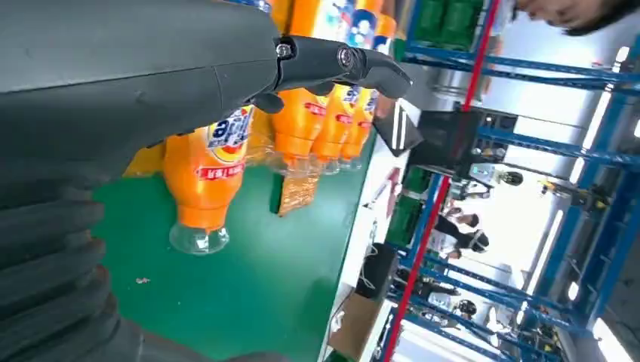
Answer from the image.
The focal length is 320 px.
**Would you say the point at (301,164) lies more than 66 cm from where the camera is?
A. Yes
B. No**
B

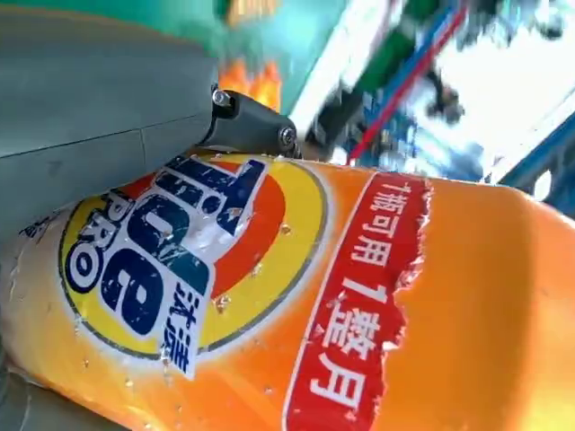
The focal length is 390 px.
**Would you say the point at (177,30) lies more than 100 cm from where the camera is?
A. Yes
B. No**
B

